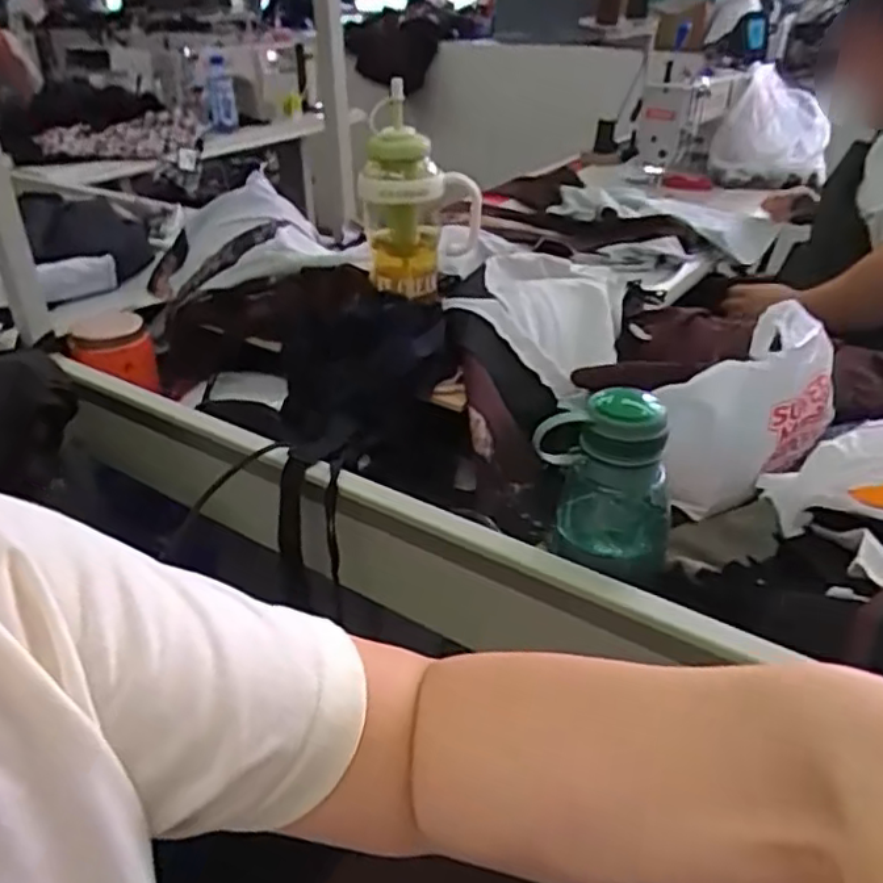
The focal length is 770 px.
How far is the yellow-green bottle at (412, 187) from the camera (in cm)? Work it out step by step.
Endpoints: (397, 77), (429, 298)
Physical span ≈ 27.6 cm
Span in the image = √((429 − 397)² + (298 − 77)²) = 223 px
Depth = focal length × physical span ÷ span in the image = 770 × 27.6 ÷ 223 = 95.3 cm
